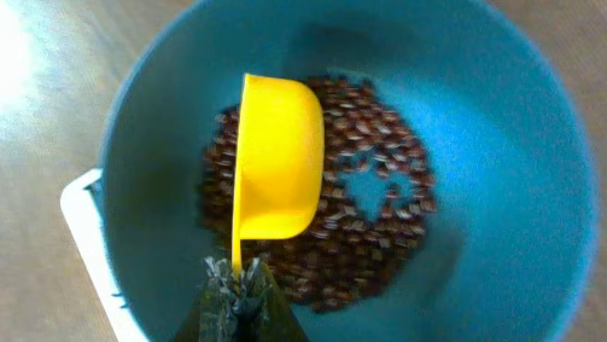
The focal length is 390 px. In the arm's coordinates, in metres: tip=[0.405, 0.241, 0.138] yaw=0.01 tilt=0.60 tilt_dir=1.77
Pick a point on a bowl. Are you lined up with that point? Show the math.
Bowl: at (359, 17)
Going straight down, the gripper lands at: (273, 240)
Error right in the image ≈ 0.040 m
Error up in the image ≈ 0.098 m
Image right, in the arm's axes = (cos(yaw), sin(yaw)) = (cos(0.01), sin(0.01)) = (1.000, 0.010)
Image up, in the arm's axes = (-sin(yaw), cos(yaw)) = (-0.010, 1.000)
Move = error right * image right + error up * image up = 0.040 * (1.000, 0.010) + 0.098 * (-0.010, 1.000) = (0.039, 0.098) m
New position = tip + move = (0.405, 0.241) + (0.039, 0.098) = (0.444, 0.339) m
Distance to move = sqrt(0.039^2 + 0.098^2) = 0.105 m
Lined up (within 0.02 m)? 0.105 >= 0.02, so no
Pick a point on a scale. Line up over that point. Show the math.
Scale: at (79, 198)
Going straight down, the gripper lands at: (273, 240)
Error right in the image ≈ -0.123 m
Error up in the image ≈ 0.020 m
Image right, in the arm's axes = (cos(yaw), sin(yaw)) = (cos(0.01), sin(0.01)) = (1.000, 0.010)
Image up, in the arm's axes = (-sin(yaw), cos(yaw)) = (-0.010, 1.000)
Move = error right * image right + error up * image up = -0.123 * (1.000, 0.010) + 0.020 * (-0.010, 1.000) = (-0.123, 0.019) m
New position = tip + move = (0.405, 0.241) + (-0.123, 0.019) = (0.282, 0.260) m
Distance to move = sqrt((-0.123)^2 + 0.019^2) = 0.124 m
Lined up to begin with (within 0.02 m)? 0.124 >= 0.02, so no
